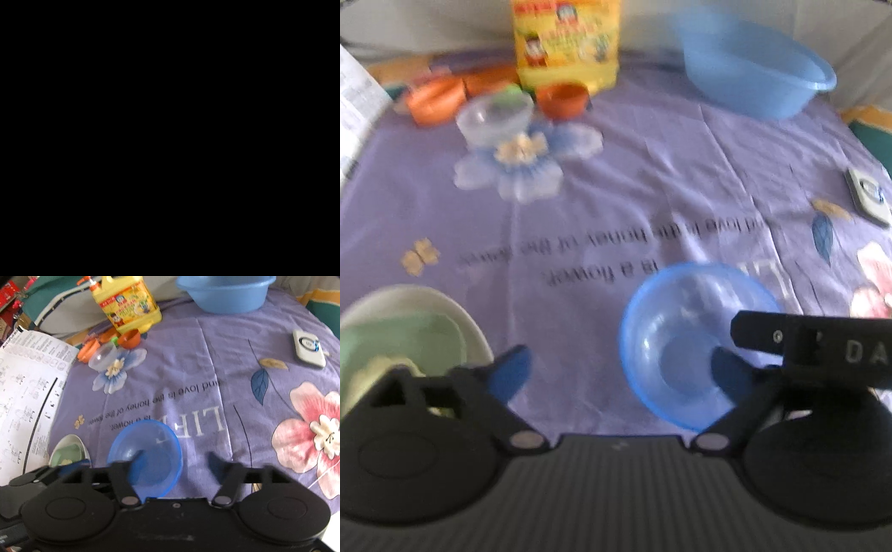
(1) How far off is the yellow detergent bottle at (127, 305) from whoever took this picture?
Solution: 344 mm
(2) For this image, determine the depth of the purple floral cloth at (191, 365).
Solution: 275 mm
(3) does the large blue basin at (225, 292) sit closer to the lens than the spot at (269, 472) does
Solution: No
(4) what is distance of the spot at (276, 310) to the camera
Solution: 269 mm
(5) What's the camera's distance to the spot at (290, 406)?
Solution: 176 mm
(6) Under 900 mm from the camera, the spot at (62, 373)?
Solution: Yes
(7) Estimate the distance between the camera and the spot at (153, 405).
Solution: 261 mm
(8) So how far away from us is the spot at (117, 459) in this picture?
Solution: 171 mm
